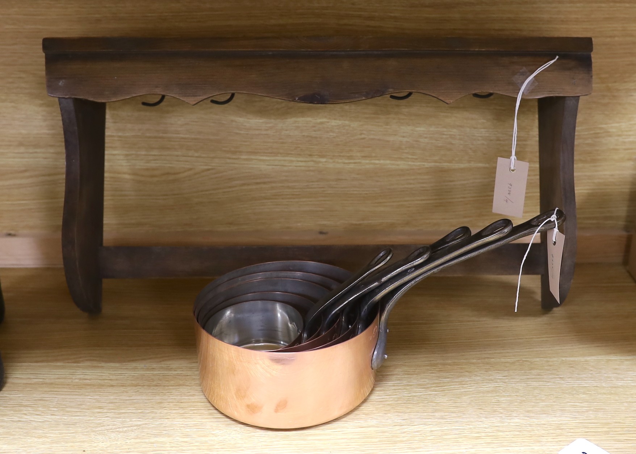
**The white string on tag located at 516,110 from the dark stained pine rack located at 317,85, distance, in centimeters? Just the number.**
21.7

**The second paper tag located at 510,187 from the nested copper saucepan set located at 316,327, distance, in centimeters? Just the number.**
25.9

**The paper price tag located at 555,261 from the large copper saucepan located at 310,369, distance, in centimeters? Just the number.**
29.9

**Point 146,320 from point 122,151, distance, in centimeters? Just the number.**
21.3

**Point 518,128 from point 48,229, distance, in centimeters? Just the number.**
60.3

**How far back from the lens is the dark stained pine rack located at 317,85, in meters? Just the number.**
0.989

